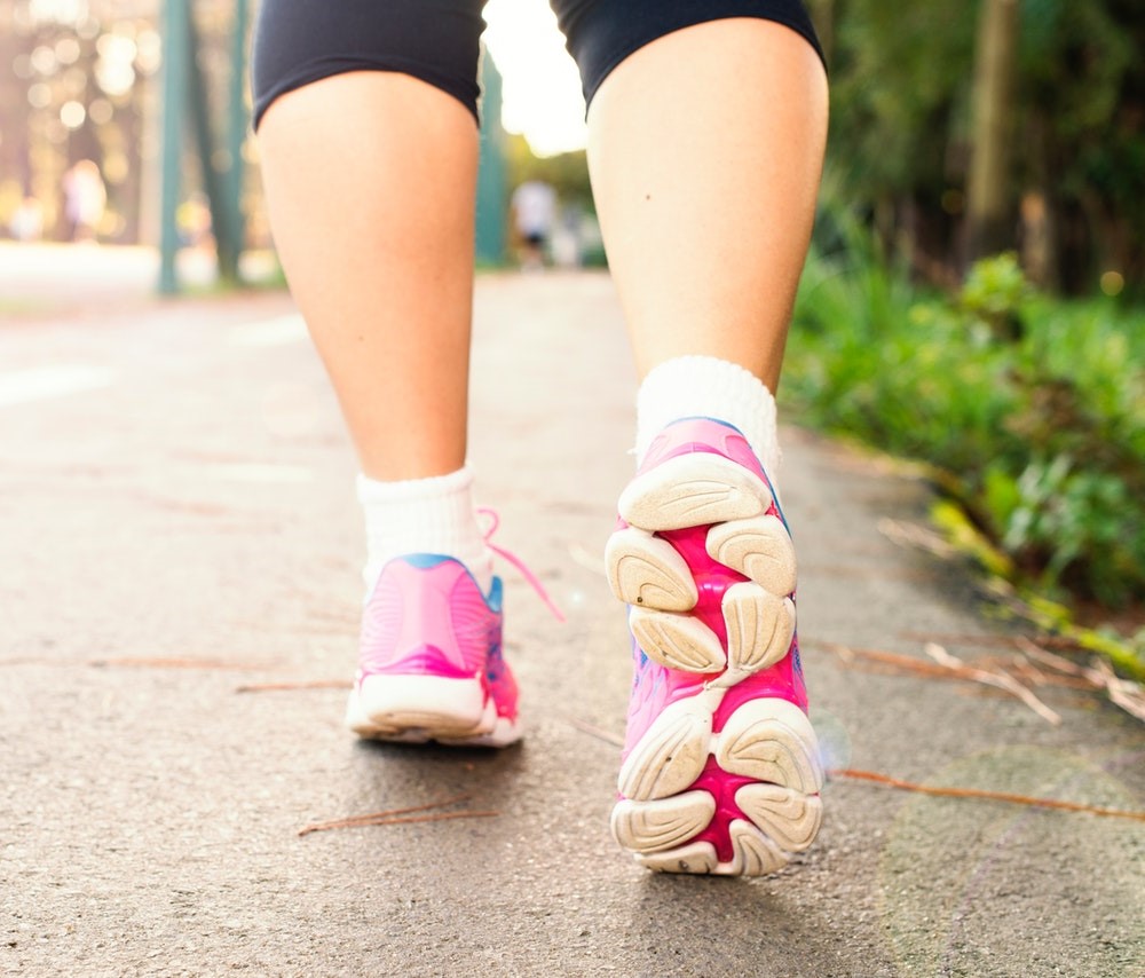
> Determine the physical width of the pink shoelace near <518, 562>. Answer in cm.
0.7 centimeters
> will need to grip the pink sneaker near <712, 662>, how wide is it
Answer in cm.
8.3 centimeters
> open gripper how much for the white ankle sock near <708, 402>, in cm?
7.4 centimeters
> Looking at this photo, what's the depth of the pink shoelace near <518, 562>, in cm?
138.6 centimeters
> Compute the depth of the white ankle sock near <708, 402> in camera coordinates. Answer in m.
1.122 meters
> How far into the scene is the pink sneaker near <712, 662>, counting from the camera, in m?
1.083 meters
